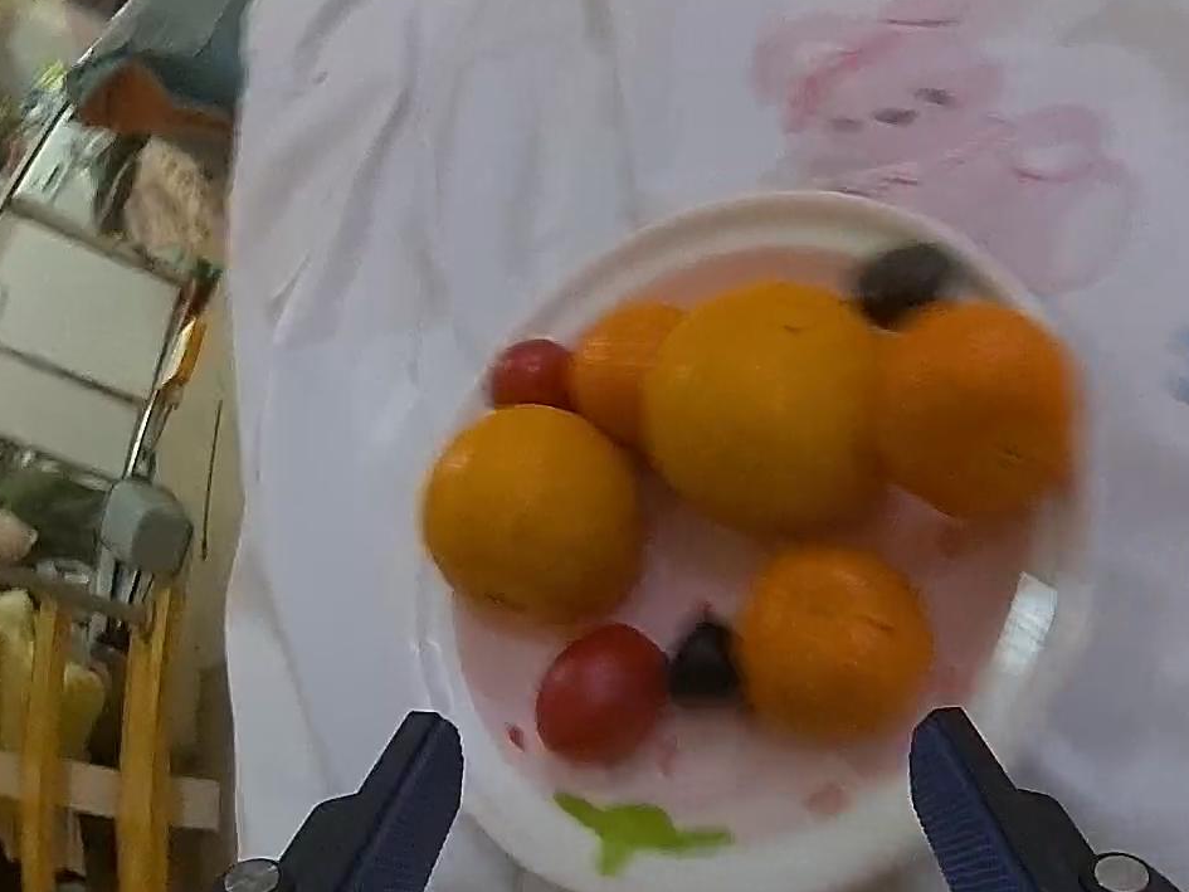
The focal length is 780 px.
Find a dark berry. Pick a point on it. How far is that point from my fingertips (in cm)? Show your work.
Where the fingertips would meet: pixel (692, 737), depth ≈ 12.9 cm
Dark berry: pixel (705, 661), depth ≈ 18.5 cm
Forward = object depth - fingertip depth = 18.5 - 12.9 = 5.6 cm
Right of the fingertips ≈ 0.3 cm
Down from the fingertips ≈ -0.3 cm
Distance = sqrt(forward^2 + right^2 + down^2) = sqrt(5.6^2 + 0.3^2 + (-0.3)^2) = 5.6 cm
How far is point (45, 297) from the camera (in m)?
1.720
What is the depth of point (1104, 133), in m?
0.173
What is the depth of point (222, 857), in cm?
118.5
